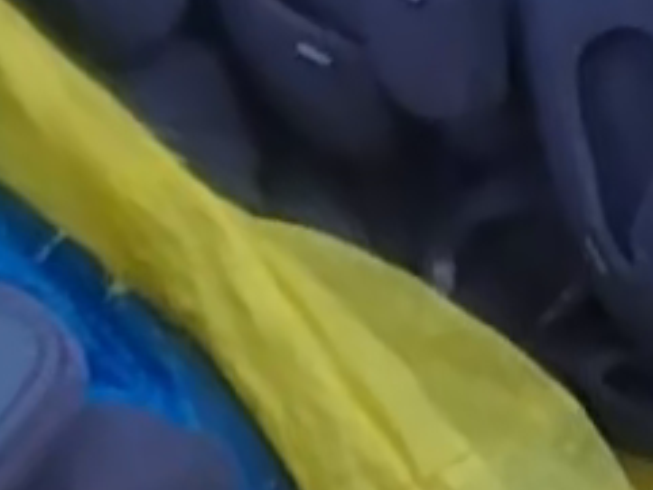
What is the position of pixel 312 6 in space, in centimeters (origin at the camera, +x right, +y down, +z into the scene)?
(-0.7, -13.4, 93.3)

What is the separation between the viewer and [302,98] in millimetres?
959

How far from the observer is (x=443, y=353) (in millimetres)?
881

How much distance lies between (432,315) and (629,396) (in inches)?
4.77

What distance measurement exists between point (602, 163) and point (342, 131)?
0.151 metres

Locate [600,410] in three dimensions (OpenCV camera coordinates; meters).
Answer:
(0.151, 0.092, 0.903)

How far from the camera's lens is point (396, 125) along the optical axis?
0.930 metres

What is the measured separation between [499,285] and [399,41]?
0.166m

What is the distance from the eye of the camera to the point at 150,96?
999 millimetres

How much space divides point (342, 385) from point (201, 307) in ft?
0.248

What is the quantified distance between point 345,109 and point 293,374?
0.234 metres

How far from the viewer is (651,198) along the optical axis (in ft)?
3.062

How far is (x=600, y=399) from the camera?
2.958ft

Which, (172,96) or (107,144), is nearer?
(107,144)

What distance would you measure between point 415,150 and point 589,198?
0.106m

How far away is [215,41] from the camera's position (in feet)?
3.300

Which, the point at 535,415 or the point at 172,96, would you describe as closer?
the point at 535,415

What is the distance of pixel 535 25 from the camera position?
0.915 m

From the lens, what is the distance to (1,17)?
0.872 m

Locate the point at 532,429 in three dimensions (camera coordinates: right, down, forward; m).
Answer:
(0.109, 0.098, 0.867)
